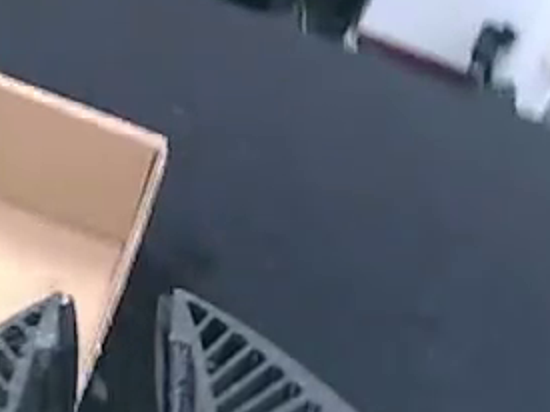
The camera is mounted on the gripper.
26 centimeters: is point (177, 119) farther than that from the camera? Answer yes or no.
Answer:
Yes
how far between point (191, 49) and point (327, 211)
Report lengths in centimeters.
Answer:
My estimate is 10.4 centimeters.
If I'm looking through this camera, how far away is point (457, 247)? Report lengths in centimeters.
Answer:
That's 37.5 centimeters.
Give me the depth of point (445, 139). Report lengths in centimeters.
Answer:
42.1 centimeters, roughly.
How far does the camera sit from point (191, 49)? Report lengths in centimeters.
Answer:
Roughly 41.0 centimeters from the viewpoint.
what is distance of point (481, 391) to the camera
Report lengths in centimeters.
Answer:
Maybe 33.0 centimeters.
